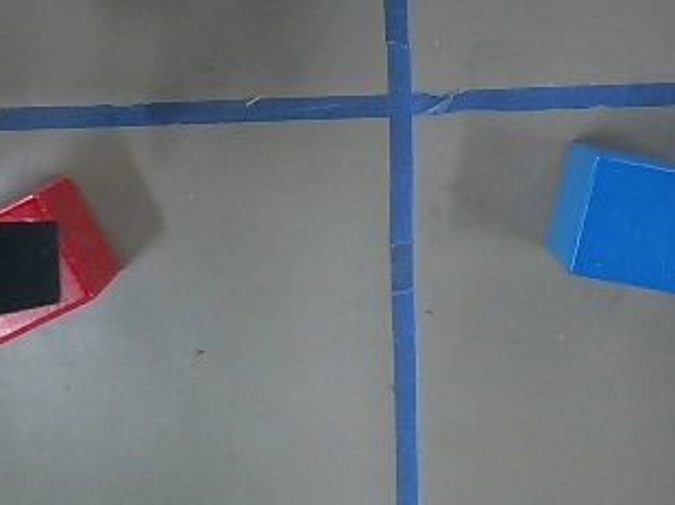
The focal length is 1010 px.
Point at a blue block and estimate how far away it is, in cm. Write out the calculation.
Location: (630, 212)
Edges: (616, 281), (644, 158)
Apparent span = sqrt((644 - 616)^2 + (281 - 158)^2) = 126 px
Actual span: about 4.9 cm
Depth = focal length * actual span / apparent span = 1010 * 4.9 / 126 = 39.3 cm
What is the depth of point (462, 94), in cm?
43.5
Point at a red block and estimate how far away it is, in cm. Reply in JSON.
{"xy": [83, 253], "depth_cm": 41.9}
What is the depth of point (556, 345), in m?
0.46
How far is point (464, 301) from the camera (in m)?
0.46
